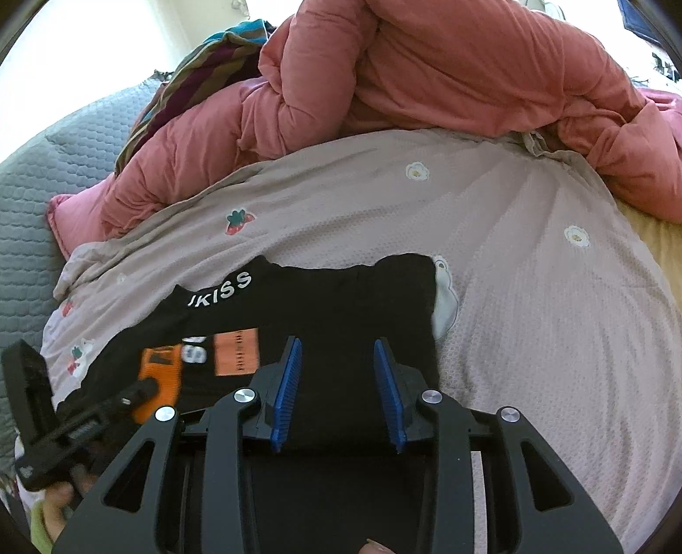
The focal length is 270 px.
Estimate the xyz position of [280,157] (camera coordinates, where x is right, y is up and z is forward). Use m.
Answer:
(-0.105, 0.210, 0.432)

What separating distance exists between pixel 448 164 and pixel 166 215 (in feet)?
1.750

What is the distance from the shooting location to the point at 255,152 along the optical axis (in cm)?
44.6

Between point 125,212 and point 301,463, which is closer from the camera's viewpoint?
point 301,463

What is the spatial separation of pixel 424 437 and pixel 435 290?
0.180 m

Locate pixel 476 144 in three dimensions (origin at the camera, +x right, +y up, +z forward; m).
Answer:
(0.222, 0.217, 0.361)

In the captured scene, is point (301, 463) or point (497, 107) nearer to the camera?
point (301, 463)

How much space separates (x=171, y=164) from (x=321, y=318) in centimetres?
45.9

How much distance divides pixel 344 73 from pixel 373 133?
0.119m

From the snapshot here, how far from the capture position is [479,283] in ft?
0.731

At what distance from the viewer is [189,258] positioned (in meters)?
0.364

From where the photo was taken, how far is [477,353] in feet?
0.603

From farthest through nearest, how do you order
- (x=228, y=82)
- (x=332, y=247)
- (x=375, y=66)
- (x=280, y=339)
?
(x=228, y=82)
(x=375, y=66)
(x=332, y=247)
(x=280, y=339)

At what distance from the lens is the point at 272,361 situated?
0.720 feet

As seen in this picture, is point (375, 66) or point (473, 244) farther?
point (375, 66)

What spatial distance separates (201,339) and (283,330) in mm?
93

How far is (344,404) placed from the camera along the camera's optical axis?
179 millimetres

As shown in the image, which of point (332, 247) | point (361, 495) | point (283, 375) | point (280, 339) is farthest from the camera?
point (332, 247)

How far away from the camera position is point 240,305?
0.906 feet

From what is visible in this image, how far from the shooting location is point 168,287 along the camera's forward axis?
0.335 meters

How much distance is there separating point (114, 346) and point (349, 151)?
1.593ft

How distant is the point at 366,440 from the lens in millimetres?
156

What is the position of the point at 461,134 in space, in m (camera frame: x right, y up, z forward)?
(0.208, 0.245, 0.379)
